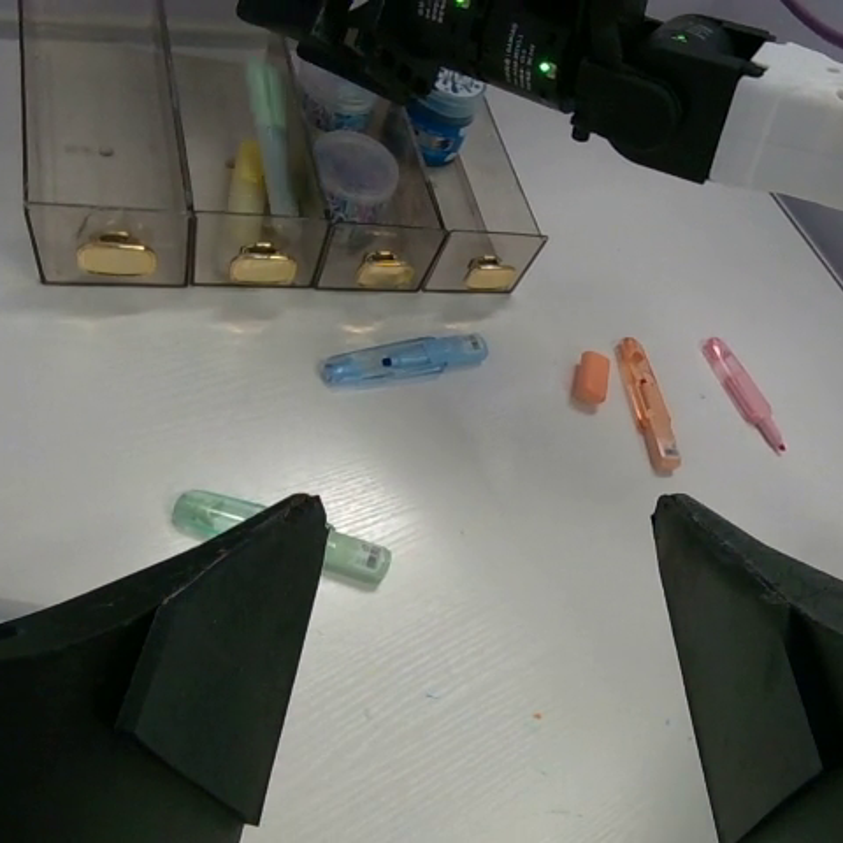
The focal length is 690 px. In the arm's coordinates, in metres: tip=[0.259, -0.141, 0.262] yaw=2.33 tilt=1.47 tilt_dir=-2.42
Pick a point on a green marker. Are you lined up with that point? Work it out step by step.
Green marker: at (202, 517)
Where the gripper would land if lowered vertically: (305, 715)
Error right in the image ≈ -0.070 m
Error up in the image ≈ 0.092 m
Image right, in the arm's axes = (cos(yaw), sin(yaw)) = (cos(2.33), sin(2.33)) = (-0.688, 0.725)
Image up, in the arm's axes = (-sin(yaw), cos(yaw)) = (-0.725, -0.688)
Move = error right * image right + error up * image up = -0.070 * (-0.688, 0.725) + 0.092 * (-0.725, -0.688) = (-0.019, -0.114) m
Target = tip + move = (0.259, -0.141) + (-0.019, -0.114) = (0.240, -0.255) m
Length of the move = sqrt((-0.019)^2 + (-0.114)^2) = 0.116 m
Lined up (within 0.02 m)? 0.116 >= 0.02, so no
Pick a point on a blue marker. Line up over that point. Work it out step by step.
Blue marker: at (429, 355)
Where the gripper would land if lowered vertically: (305, 715)
Error right in the image ≈ 0.043 m
Error up in the image ≈ 0.232 m
Image right, in the arm's axes = (cos(yaw), sin(yaw)) = (cos(2.33), sin(2.33)) = (-0.688, 0.725)
Image up, in the arm's axes = (-sin(yaw), cos(yaw)) = (-0.725, -0.688)
Move = error right * image right + error up * image up = 0.043 * (-0.688, 0.725) + 0.232 * (-0.725, -0.688) = (-0.198, -0.128) m
Target = tip + move = (0.259, -0.141) + (-0.198, -0.128) = (0.061, -0.269) m
Length of the move = sqrt((-0.198)^2 + (-0.128)^2) = 0.236 m
Lined up before the move (within 0.02 m)? 0.236 >= 0.02, so no
